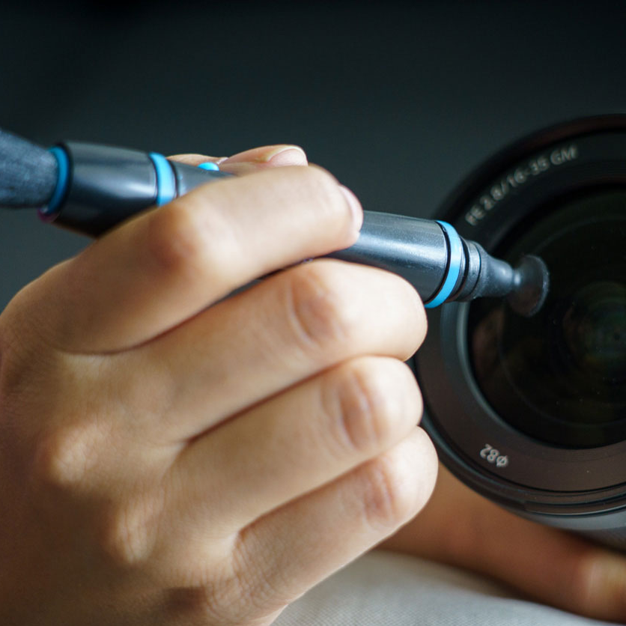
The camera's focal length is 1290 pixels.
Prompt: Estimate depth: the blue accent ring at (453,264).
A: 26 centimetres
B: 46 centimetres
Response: A

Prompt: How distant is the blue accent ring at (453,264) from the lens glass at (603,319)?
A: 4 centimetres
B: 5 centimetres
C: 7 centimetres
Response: B

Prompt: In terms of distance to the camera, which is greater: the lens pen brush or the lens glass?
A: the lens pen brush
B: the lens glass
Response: B

